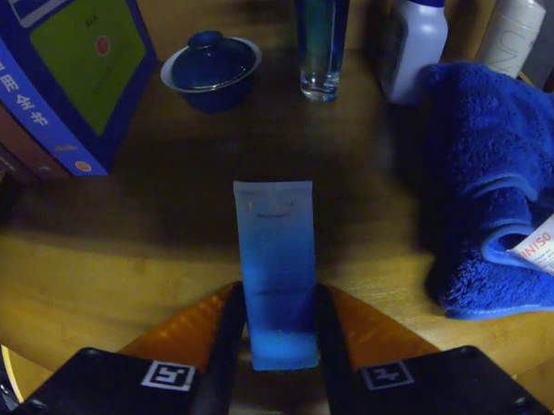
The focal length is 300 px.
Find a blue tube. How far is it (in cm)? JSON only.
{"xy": [277, 290], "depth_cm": 12.8}
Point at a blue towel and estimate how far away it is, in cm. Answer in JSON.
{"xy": [526, 145], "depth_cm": 10.5}
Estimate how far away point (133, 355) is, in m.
0.072
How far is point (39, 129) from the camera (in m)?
0.155
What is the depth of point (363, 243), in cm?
16.2
